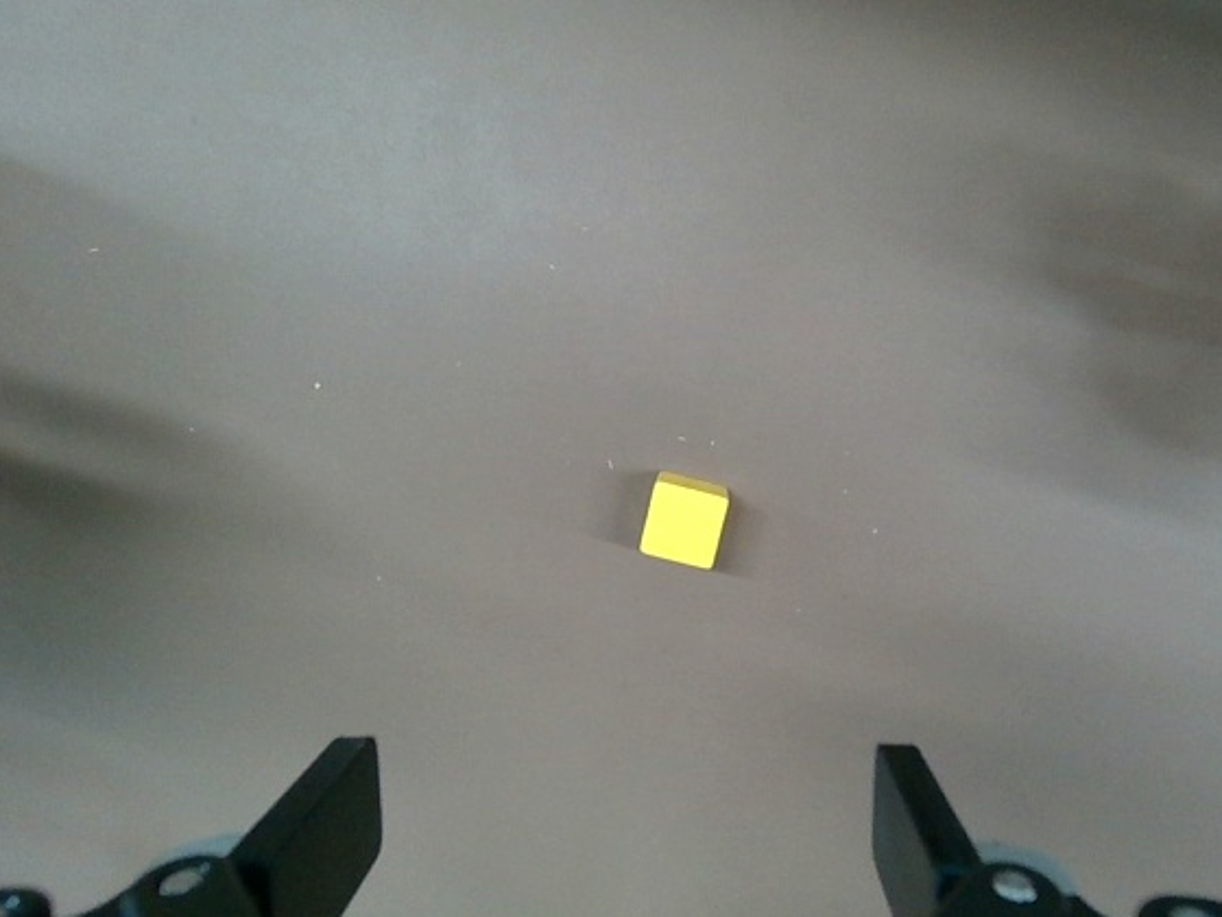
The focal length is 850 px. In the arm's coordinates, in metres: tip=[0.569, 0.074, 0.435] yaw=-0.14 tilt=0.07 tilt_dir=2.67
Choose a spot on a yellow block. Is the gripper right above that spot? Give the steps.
Yellow block: pixel (688, 509)
Spot straight below the gripper: (708, 493)
Error right in the picture ≈ -0.014 m
Error up in the picture ≈ -0.011 m
Picture right, in the arm's axes = (cos(yaw), sin(yaw)) = (cos(-0.14), sin(-0.14)) = (0.990, -0.140)
Picture up, in the arm's axes = (-sin(yaw), cos(yaw)) = (0.140, 0.990)
Move = error right × picture right + error up × picture up = -0.014 × (0.990, -0.140) + (-0.011) × (0.140, 0.990) = (-0.015, -0.009) m
Goal = tip + move = (0.569, 0.074) + (-0.015, -0.009) = (0.554, 0.065) m
Length of the move = √((-0.015)² + (-0.009)²) = 0.017 m
Lined up (within 0.02 m)? 0.017 < 0.02, so yes
